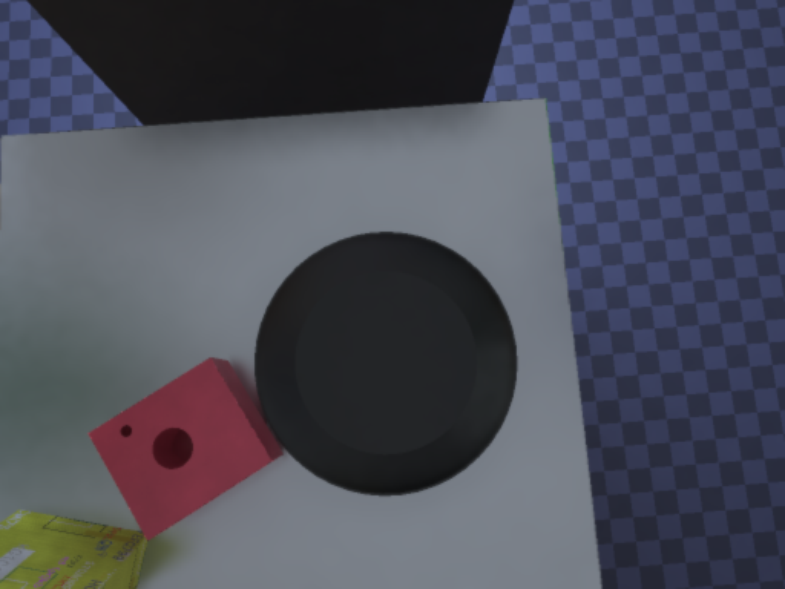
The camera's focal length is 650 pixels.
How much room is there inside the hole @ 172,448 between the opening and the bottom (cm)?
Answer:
5.4
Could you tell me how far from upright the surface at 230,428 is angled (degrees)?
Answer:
90
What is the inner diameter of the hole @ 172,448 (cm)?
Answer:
3.5
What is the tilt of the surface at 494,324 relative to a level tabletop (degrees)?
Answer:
32
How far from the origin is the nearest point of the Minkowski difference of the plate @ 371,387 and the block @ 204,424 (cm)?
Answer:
0.6
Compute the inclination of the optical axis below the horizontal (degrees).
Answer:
81
